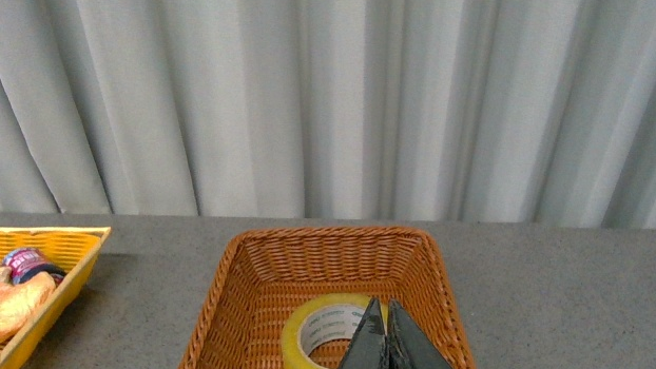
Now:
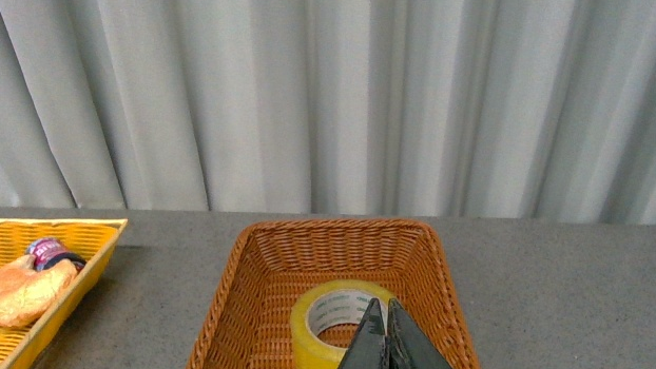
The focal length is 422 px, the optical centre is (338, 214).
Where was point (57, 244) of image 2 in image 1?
[35, 254]
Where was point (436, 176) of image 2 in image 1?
[434, 179]
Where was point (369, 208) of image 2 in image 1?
[365, 212]
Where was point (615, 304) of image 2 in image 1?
[621, 315]
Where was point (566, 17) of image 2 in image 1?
[571, 14]
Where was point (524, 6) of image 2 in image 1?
[527, 3]
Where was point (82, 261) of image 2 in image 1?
[62, 273]
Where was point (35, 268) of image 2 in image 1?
[11, 281]
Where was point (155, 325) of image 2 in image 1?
[139, 341]
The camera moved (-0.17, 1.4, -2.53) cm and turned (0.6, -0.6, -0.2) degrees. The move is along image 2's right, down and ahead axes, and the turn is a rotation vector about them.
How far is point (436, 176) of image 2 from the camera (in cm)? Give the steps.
Match in image 1: (434, 179)
Lens distortion: small
Without the rotation = (434, 179) rotated by (-0.6, 0.6, 0.2) degrees = (439, 184)
Parallax in y = 184 - 176 = 8 px, too small to triangulate
Depth by eye: about 67.2 cm
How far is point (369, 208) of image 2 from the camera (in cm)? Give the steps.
Match in image 1: (365, 212)
Lens distortion: small
Without the rotation = (365, 212) rotated by (-0.6, 0.6, 0.2) degrees = (369, 217)
Parallax in y = 217 - 208 = 9 px, too small to triangulate
Depth by eye: about 70.1 cm
